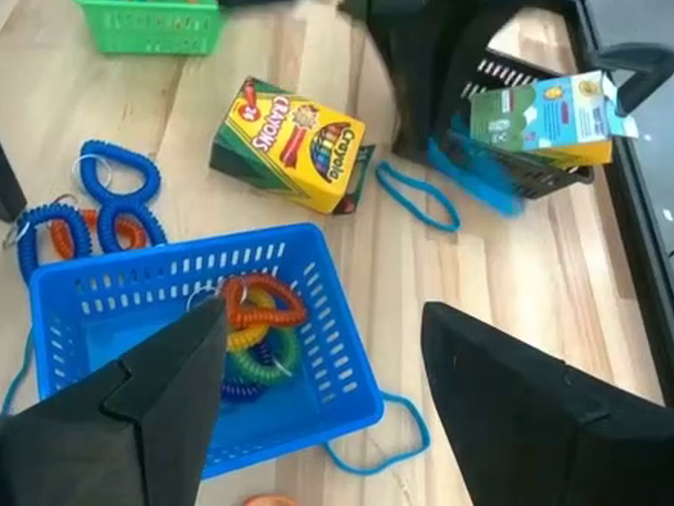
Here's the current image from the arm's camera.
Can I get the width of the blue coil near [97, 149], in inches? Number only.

1.9

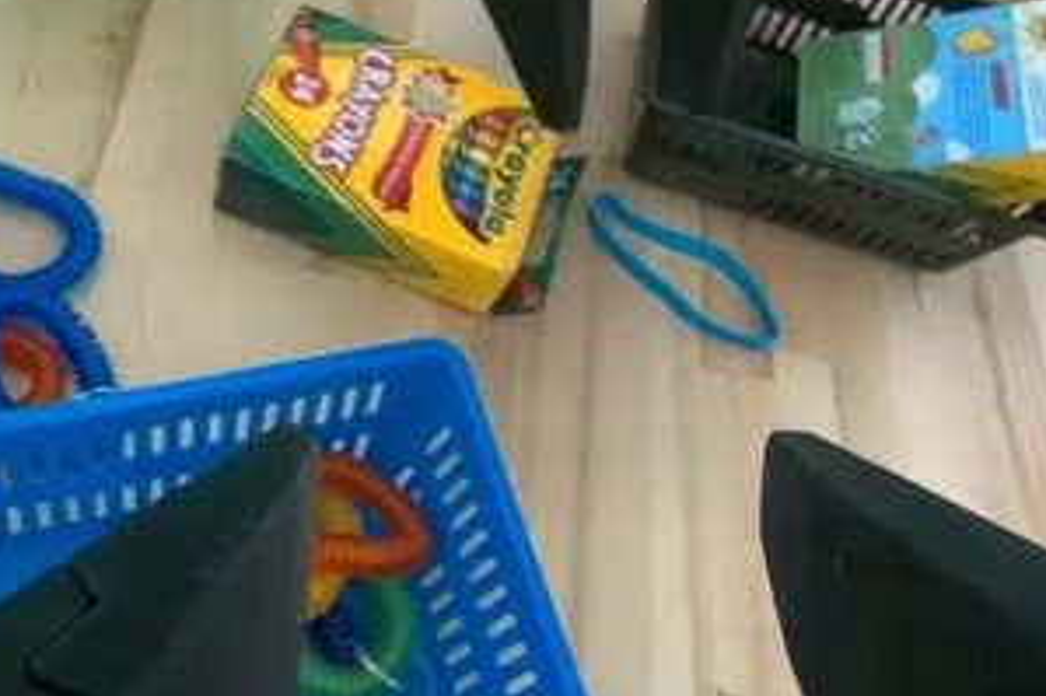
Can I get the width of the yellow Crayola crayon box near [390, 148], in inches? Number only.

3.8

